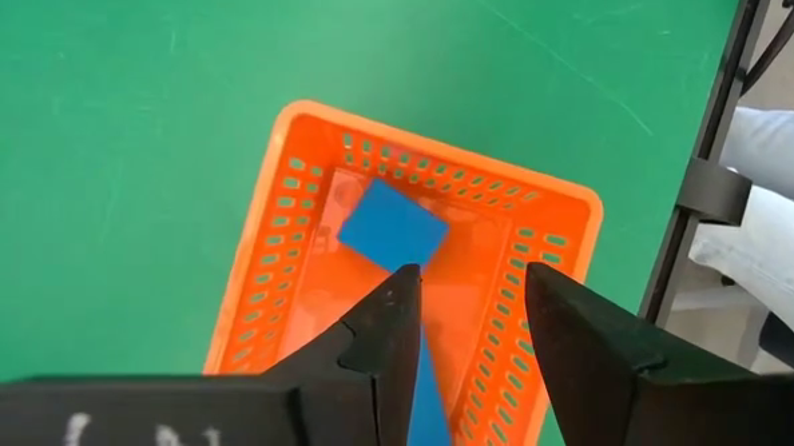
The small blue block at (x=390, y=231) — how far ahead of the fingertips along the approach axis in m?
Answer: 0.068
